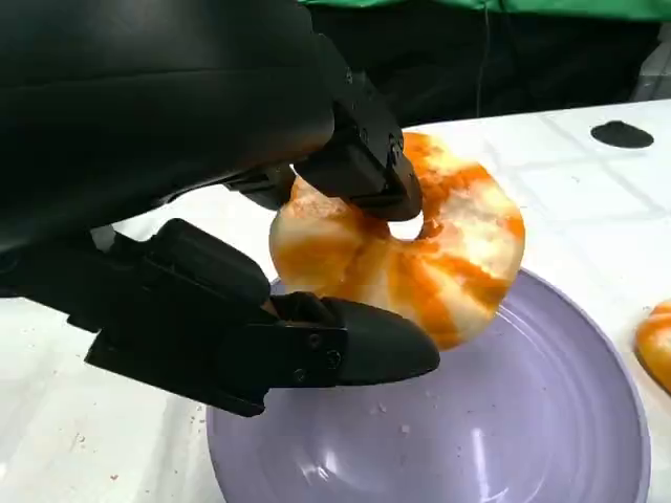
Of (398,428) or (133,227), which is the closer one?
(398,428)

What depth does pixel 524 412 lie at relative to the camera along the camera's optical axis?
19.7cm

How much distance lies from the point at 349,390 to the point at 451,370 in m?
0.06

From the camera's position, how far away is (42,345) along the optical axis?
0.844ft

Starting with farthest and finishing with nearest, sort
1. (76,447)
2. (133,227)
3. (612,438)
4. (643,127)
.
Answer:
(643,127) → (133,227) → (76,447) → (612,438)

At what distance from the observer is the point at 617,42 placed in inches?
24.18

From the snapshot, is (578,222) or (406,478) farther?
(578,222)

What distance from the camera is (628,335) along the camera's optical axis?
0.24 metres

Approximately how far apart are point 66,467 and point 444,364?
195mm

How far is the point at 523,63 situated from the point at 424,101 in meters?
0.16

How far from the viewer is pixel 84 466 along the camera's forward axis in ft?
0.65

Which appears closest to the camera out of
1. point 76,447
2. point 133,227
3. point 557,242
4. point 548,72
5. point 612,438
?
point 612,438

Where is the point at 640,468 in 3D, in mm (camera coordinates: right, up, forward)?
(118, -85, 160)

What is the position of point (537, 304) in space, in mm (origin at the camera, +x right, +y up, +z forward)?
(110, -29, 231)

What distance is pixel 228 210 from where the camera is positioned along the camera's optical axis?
36.5 cm

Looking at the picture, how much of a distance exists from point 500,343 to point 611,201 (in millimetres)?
197

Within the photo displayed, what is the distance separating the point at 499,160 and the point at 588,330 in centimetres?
23.1

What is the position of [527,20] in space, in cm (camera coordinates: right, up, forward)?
(27.4, 34.4, 60.0)

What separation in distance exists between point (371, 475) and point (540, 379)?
0.321 ft

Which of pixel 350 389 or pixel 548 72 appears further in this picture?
pixel 548 72

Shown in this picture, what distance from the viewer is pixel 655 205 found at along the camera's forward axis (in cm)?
32.9

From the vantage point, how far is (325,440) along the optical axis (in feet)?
0.64

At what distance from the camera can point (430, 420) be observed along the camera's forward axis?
0.654ft
